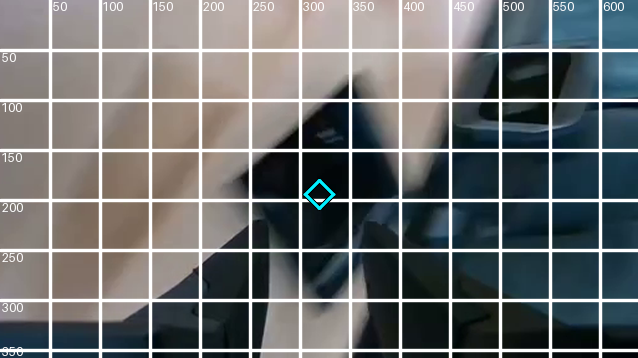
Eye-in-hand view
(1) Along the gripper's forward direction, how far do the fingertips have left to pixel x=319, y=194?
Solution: 0.046 m.
